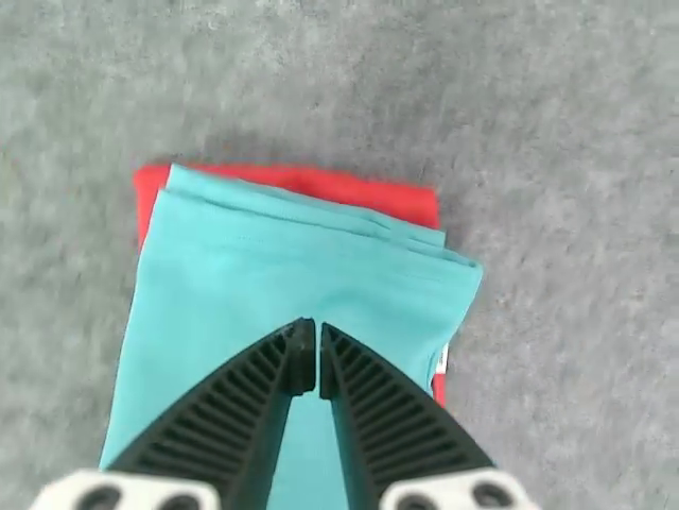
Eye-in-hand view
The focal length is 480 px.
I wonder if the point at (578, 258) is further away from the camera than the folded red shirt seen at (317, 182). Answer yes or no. Yes.
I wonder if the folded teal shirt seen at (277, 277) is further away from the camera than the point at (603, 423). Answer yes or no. No.
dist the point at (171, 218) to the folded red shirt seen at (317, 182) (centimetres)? Around 6.8 cm.
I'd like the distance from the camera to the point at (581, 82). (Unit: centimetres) Around 26.6 cm.
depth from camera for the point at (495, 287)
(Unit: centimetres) Around 26.5 cm.
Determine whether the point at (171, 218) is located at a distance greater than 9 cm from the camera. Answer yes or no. Yes.
